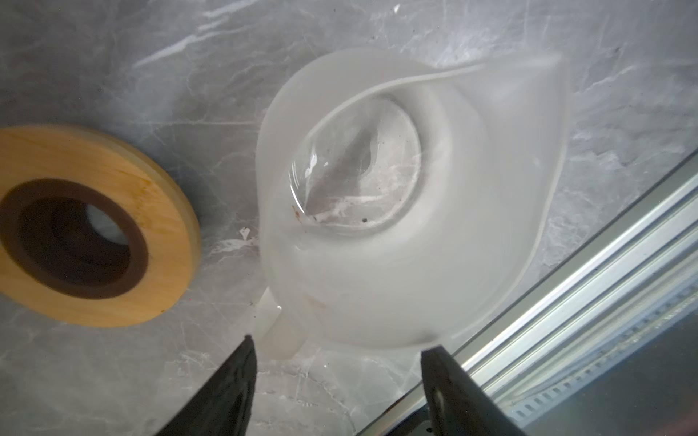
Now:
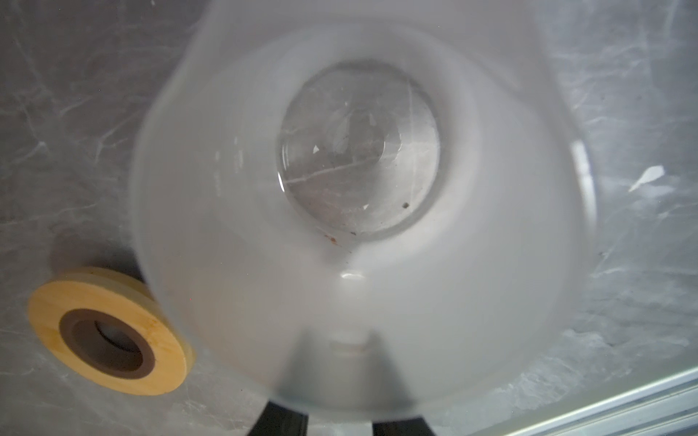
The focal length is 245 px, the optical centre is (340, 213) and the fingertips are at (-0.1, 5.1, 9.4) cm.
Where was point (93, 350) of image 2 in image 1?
[54, 262]
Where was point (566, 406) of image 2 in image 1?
[586, 253]
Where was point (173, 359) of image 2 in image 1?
[173, 245]
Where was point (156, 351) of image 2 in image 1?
[149, 237]
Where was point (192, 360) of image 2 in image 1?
[197, 251]
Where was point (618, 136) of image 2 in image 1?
out of view
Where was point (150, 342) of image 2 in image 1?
[141, 224]
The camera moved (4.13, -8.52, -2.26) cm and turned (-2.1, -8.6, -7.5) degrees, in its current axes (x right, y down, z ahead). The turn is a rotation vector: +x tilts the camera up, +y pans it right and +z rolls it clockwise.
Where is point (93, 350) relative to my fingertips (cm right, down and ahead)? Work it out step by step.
Match in image 1: (54, 262)
Lens distortion: small
With the camera's turn undone = (54, 262) rotated by (2.1, 8.6, 7.5) degrees = (127, 216)
Shift in y = 216 - 350 = -134 px
Pixels from centre = 216 - 213 = 3 px
Depth = (focal length * move down - pixels from centre * move ahead) / shift = (245 * (-8.52) - 3 * (-2.26)) / (-134) = (-2087.4 - (-6.78)) / (-134) = -2080.62 / (-134) = 15.5 cm
Right of the camera ≈ -15.6 cm
Down from the camera ≈ 8.2 cm
Offset = (right, down, depth) - fingertips = (-15.6, 8.2, 15.5) - (-0.1, 5.1, 9.4) = (-15.5, 3.1, 6.1) cm
Between the fingers? no
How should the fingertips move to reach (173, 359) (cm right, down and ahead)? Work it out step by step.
Match in image 1: (173, 245)
Lens distortion: small
With the camera's turn undone = (173, 245) rotated by (2.1, 8.6, 7.5) degrees = (221, 216)
Shift in y = 216 - 359 = -143 px
Pixels from centre = 216 - 213 = 3 px
Depth = (focal length * move down - pixels from centre * move ahead) / shift = (245 * (-8.52) - 3 * (-2.26)) / (-143) = (-2087.4 - (-6.78)) / (-143) = -2080.62 / (-143) = 14.5 cm
Right of the camera ≈ -9.9 cm
Down from the camera ≈ 8.1 cm
Offset = (right, down, depth) - fingertips = (-9.9, 8.1, 14.5) - (-0.1, 5.1, 9.4) = (-9.8, 3.0, 5.1) cm
Between the fingers? no
